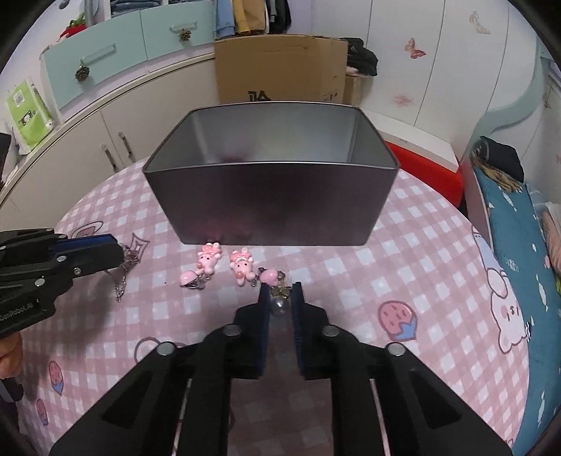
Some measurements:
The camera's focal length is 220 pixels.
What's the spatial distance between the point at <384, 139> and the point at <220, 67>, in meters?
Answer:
0.851
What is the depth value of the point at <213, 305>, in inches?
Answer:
5.0
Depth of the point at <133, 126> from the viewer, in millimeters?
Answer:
528
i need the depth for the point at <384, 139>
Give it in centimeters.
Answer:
94.8
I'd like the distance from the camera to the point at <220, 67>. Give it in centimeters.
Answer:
65.0
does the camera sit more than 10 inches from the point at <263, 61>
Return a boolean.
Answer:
true
